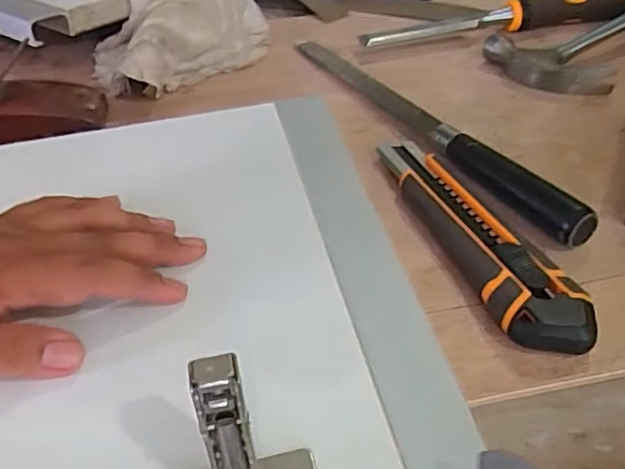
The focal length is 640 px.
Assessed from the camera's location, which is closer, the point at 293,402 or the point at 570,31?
the point at 293,402

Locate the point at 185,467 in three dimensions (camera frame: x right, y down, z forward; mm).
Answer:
(-51, 94, 257)

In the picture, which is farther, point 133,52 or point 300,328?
point 133,52

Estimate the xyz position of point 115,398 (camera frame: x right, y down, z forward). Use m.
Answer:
(-0.087, 0.073, 0.282)

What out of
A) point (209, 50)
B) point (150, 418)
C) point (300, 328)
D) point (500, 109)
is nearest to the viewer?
point (150, 418)

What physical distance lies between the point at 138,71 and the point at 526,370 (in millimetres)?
358

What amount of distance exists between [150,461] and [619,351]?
0.226 meters

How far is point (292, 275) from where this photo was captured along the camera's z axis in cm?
33.5

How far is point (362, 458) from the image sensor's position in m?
0.259

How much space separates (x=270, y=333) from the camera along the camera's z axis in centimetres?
31.0

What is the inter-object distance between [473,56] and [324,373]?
0.366 metres

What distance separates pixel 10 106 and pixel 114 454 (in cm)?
30.9

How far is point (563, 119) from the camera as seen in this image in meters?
0.476

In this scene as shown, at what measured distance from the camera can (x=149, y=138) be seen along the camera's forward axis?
0.444 meters

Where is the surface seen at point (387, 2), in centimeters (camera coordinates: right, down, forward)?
(7.6, -23.6, 64.7)

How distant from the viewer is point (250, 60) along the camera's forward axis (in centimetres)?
56.7

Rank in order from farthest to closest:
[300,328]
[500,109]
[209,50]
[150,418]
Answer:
[209,50] > [500,109] > [300,328] > [150,418]

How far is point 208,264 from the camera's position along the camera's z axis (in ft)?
1.136

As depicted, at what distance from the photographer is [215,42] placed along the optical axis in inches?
22.14

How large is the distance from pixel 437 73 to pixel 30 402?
403 millimetres

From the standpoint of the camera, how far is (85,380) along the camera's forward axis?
289 millimetres

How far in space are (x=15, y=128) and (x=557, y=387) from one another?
1.304ft

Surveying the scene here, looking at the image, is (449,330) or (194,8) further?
(194,8)
